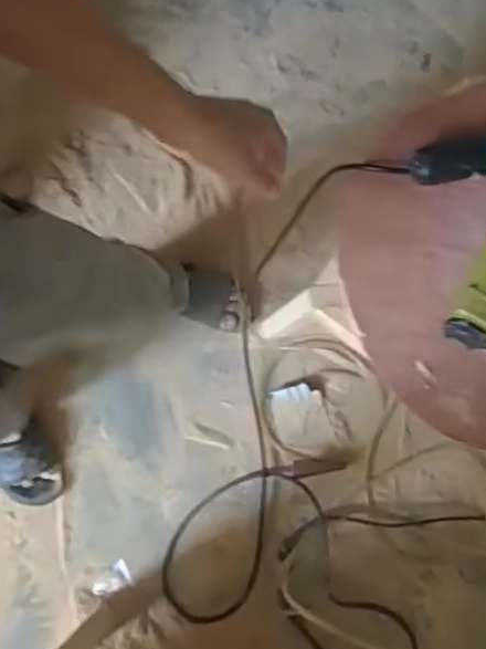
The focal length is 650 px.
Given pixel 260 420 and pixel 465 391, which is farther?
pixel 260 420

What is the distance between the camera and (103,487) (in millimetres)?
1302

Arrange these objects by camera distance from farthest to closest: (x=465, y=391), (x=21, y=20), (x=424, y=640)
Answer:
(x=424, y=640) > (x=465, y=391) > (x=21, y=20)

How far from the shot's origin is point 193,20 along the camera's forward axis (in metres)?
1.393

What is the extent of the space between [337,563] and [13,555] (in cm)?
57.3

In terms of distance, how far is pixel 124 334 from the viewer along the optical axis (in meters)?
1.306

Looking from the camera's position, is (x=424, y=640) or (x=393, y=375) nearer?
(x=393, y=375)

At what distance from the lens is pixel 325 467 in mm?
1269

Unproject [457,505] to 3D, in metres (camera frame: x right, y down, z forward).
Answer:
(0.405, 0.336, 1.243)

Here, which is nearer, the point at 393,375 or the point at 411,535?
the point at 393,375

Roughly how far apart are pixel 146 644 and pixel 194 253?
0.681 m

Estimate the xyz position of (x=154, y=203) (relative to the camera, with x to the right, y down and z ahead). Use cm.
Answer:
(-17.8, -24.9, 135.2)

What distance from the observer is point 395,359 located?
0.892 m

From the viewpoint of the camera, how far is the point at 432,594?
4.072 ft

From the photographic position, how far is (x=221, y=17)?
1.393 metres

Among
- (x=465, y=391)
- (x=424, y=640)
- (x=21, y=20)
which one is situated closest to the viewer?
(x=21, y=20)

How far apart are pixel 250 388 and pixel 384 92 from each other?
705mm

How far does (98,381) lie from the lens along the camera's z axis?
131.1 cm

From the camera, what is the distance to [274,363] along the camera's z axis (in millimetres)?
1289

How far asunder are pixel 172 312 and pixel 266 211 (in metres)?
0.266

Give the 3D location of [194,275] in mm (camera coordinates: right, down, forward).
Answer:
(-88, -97, 1268)

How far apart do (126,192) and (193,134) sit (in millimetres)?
878

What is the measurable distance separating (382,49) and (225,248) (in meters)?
0.574
